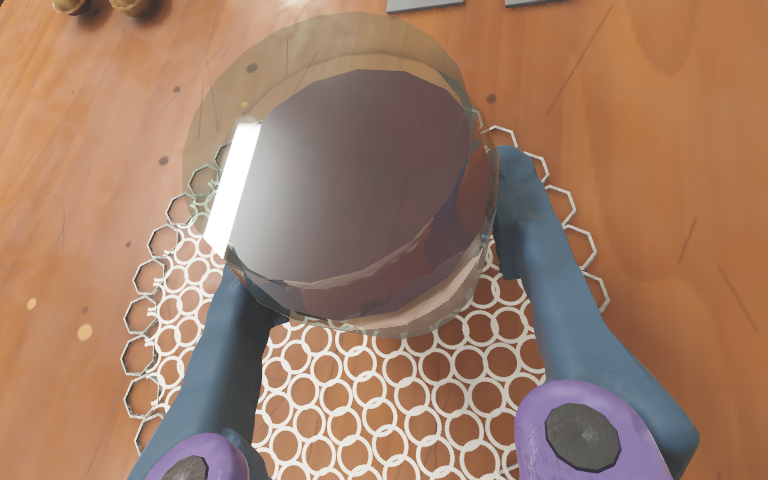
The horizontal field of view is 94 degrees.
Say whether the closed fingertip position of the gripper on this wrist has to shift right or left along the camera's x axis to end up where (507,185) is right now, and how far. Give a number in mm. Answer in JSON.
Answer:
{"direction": "right", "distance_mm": 38}

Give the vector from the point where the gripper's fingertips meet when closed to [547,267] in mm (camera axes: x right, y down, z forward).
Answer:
(37, 17, -55)

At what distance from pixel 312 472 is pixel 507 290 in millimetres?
123

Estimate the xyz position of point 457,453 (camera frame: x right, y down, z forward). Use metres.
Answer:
(0.032, 0.093, 0.156)

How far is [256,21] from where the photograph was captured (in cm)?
26.3

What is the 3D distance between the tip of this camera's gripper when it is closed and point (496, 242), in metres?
0.046

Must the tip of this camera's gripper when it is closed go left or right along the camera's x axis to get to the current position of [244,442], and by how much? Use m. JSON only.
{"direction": "left", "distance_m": 0.027}

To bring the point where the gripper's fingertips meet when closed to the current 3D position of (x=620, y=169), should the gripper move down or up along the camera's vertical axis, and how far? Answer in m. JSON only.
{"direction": "up", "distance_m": 0.025}

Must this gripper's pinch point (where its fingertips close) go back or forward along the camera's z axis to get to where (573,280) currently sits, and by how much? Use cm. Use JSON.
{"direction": "back", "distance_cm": 6.0}

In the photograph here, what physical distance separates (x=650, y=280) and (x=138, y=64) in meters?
0.363

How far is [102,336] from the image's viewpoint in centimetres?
21.0

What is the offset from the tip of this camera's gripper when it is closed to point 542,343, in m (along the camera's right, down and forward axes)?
(0.034, 0.032, -0.060)

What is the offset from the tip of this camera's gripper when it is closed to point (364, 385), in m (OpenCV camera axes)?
(-0.009, 0.080, 0.037)

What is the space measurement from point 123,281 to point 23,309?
0.074 meters

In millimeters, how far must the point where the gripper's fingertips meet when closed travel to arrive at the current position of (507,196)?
49

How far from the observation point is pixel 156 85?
26.5cm

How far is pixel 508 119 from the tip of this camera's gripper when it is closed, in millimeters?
109

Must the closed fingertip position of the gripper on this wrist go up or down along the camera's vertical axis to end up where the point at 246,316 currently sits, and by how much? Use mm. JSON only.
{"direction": "down", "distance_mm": 32}

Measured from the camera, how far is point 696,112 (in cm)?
17.8

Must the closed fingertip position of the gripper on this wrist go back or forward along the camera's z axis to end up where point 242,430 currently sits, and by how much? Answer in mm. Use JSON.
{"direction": "back", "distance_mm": 54}
